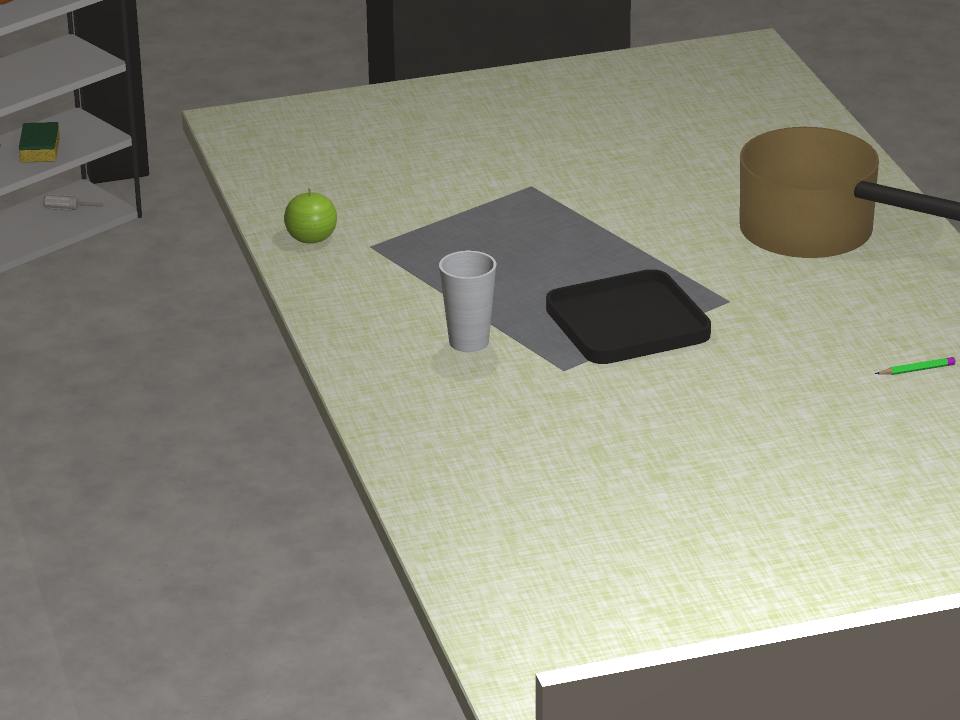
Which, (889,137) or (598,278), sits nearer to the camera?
(598,278)

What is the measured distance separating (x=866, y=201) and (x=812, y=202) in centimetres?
7.8

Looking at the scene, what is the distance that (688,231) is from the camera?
149.82 inches

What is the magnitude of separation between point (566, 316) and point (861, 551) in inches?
22.50

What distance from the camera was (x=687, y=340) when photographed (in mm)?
3560

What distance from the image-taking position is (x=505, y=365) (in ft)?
11.596

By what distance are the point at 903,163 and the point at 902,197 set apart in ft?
5.363

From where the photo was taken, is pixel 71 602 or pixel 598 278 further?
pixel 71 602

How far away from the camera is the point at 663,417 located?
3.433 m

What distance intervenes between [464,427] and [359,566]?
2.845 feet

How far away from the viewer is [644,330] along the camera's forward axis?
3591 millimetres

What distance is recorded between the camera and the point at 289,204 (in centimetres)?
377.2

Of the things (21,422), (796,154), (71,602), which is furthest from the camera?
(21,422)

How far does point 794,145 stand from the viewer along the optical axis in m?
3.846

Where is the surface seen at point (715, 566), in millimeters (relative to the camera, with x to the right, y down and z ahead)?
(244, 214, 3182)

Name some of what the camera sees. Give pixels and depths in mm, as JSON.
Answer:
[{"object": "pencil", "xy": [919, 366], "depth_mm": 3507}, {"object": "pot", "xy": [817, 192], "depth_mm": 3694}]

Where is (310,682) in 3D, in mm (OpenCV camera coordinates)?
(-222, 423, 4021)

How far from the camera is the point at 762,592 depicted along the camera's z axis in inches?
123.67
